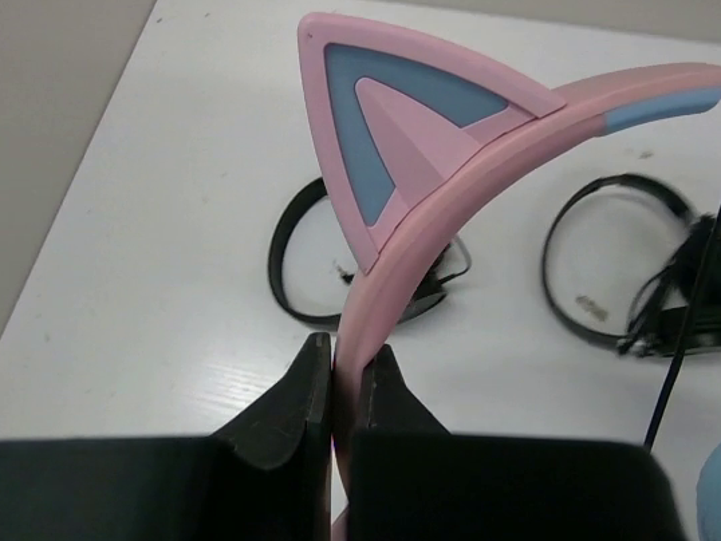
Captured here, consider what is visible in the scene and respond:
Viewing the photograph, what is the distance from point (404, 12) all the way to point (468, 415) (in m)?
0.447

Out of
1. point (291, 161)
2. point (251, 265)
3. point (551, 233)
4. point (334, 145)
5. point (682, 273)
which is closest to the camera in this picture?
point (334, 145)

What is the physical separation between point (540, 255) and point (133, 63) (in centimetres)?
50.4

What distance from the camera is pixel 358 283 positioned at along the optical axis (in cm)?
12.3

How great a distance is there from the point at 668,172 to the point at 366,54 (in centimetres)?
49.8

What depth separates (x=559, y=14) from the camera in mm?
557

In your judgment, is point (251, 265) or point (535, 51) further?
point (535, 51)

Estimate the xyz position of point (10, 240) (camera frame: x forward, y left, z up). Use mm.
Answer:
(517, 341, 29)

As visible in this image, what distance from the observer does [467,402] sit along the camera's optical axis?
17.65 inches

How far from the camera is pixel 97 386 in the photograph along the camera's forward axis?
1.615 ft

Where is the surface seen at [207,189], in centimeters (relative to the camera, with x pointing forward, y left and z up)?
(55.2, 15.9, 8.3)

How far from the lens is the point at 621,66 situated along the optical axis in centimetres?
54.7

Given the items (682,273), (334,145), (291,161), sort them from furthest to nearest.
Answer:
(291,161), (682,273), (334,145)

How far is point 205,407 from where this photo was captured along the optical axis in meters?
0.473

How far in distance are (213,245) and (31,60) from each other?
24.0 centimetres

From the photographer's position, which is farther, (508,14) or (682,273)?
(508,14)

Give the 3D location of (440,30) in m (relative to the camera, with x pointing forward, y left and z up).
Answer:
(0.589, -0.088, 0.266)

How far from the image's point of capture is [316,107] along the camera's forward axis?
10.7cm

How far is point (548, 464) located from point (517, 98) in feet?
0.272

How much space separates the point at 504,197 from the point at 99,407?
430mm

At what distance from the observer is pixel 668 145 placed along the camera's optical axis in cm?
51.0

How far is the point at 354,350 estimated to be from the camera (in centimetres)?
12.5

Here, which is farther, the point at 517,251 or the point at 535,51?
the point at 535,51
